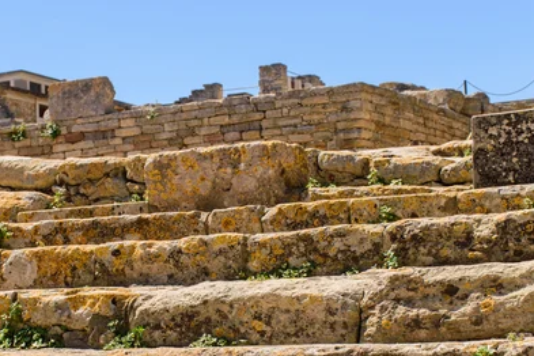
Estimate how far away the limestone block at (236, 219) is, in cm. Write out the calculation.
Edge pixels: (207, 219), (261, 219)
Real size: about 32.0 cm
Size in the image = 261 - 207 = 54 px
Focal length: about 950 px
Distance from the camera = focal length * real size / size in the image = 950 * 32.0 / 54 = 563.0 cm
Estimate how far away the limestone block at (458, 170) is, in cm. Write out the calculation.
Edge pixels: (440, 171), (472, 171)
Real size: about 22.8 cm
Size in the image = 472 - 440 = 32 px
Distance from the camera = focal length * real size / size in the image = 950 * 22.8 / 32 = 676.9 cm
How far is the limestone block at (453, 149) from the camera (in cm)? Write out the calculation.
Edge pixels: (431, 149), (471, 148)
Real size: about 32.9 cm
Size in the image = sqrt((471 - 431)^2 + (149 - 148)^2) = 40 px
Distance from the camera = focal length * real size / size in the image = 950 * 32.9 / 40 = 781.4 cm
